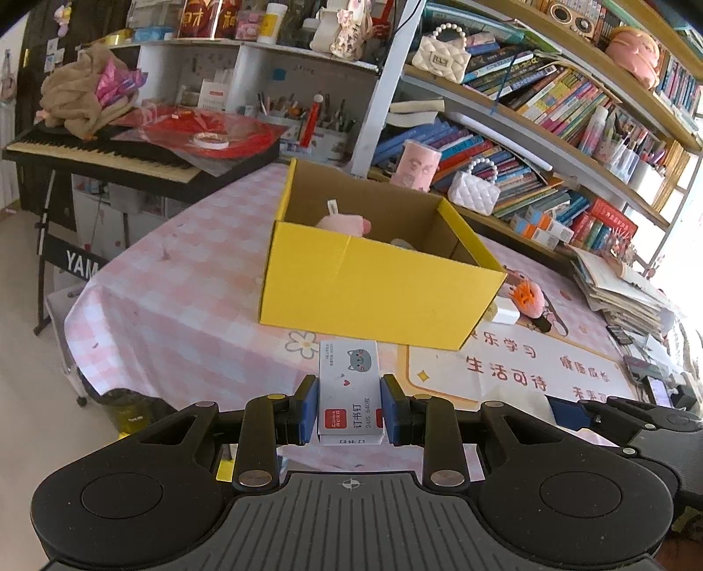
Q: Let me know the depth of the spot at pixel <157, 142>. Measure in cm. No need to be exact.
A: Looking through the camera, the spot at pixel <157, 142> is about 53 cm away.
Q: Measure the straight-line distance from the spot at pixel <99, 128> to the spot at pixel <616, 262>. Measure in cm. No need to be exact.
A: The straight-line distance between the spot at pixel <99, 128> and the spot at pixel <616, 262> is 145 cm.
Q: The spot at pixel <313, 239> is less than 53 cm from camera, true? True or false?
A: true
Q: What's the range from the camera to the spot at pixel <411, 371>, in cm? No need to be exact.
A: Relative to the camera, the spot at pixel <411, 371> sits at a depth of 34 cm.
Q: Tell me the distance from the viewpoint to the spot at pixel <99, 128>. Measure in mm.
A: The spot at pixel <99, 128> has a depth from the camera of 599 mm.
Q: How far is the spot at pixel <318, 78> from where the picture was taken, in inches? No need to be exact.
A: The spot at pixel <318, 78> has a depth from the camera of 35 in.
